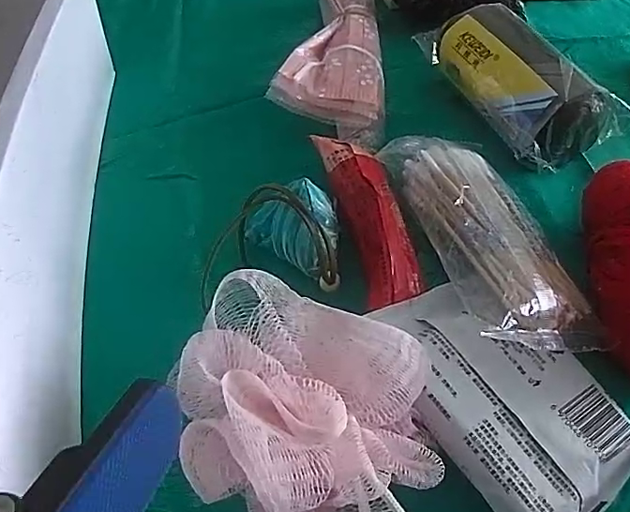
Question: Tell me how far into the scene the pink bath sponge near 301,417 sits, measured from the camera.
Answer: roughly 18.2 cm

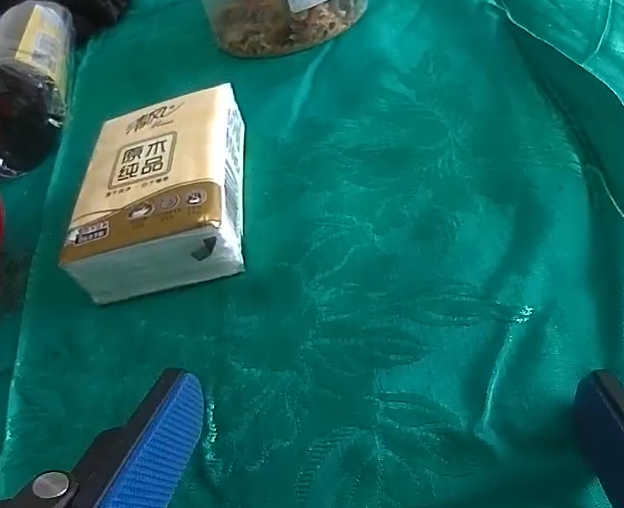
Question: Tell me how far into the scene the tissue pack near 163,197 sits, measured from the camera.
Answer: roughly 14.9 cm

